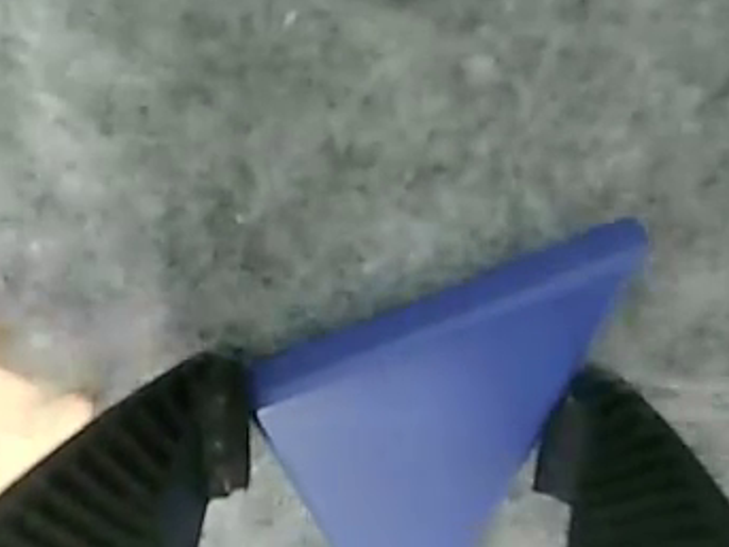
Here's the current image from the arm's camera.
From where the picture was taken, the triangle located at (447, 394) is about 122 millimeters away.
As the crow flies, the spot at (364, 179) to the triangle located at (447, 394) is 29 millimeters.
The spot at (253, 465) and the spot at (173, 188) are 41 millimeters apart.
